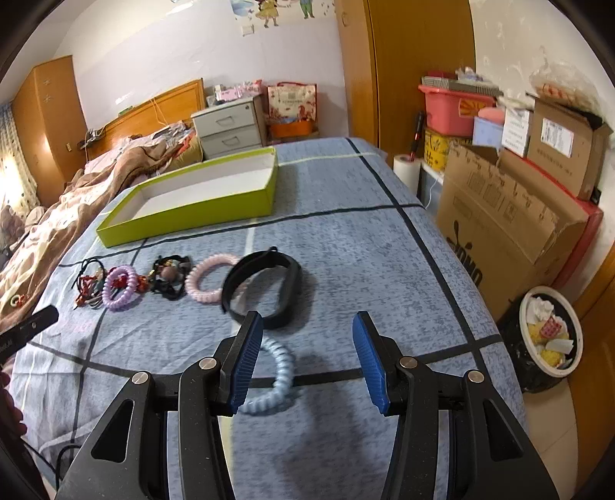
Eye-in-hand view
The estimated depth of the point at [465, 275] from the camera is 16.1 cm.
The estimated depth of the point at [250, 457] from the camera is 9.0 cm.
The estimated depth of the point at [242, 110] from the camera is 113.6 cm.
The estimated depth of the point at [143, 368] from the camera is 13.1 cm.
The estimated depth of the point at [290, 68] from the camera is 131.4 cm.
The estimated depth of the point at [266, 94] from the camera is 136.4 cm.
